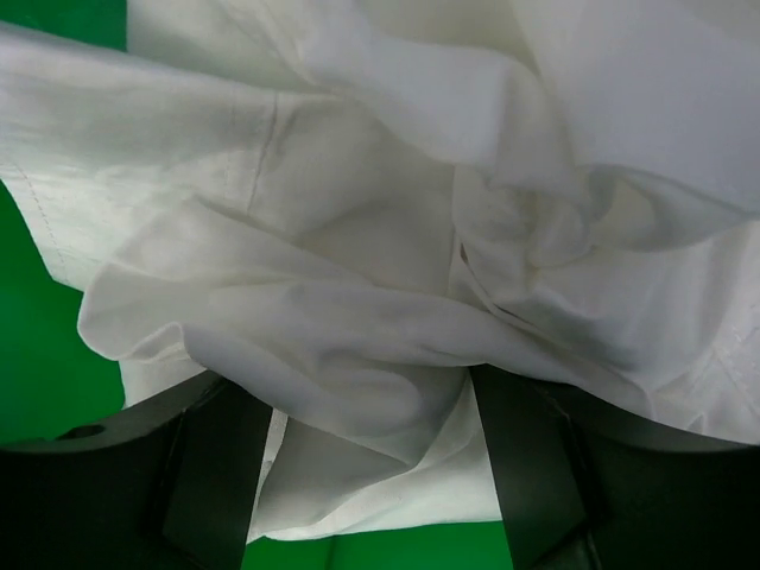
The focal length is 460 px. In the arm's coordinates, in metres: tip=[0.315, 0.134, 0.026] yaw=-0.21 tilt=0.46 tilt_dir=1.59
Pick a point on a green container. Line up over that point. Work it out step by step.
Green container: pixel (59, 386)
Spot straight below the gripper: (375, 349)
Gap right in the image ≈ -0.099 m
Gap up in the image ≈ -0.011 m
Image right, in the arm's axes = (cos(yaw), sin(yaw)) = (cos(-0.21), sin(-0.21)) = (0.978, -0.208)
Image up, in the arm's axes = (-sin(yaw), cos(yaw)) = (0.208, 0.978)
Move = gap right × image right + gap up × image up = -0.099 × (0.978, -0.208) + (-0.011) × (0.208, 0.978) = (-0.099, 0.010) m
Goal = tip + move = (0.315, 0.134) + (-0.099, 0.010) = (0.216, 0.144) m
Distance to move = √((-0.099)² + 0.010²) = 0.100 m
Already lined up (within 0.02 m)? 0.100 ≥ 0.02, so no
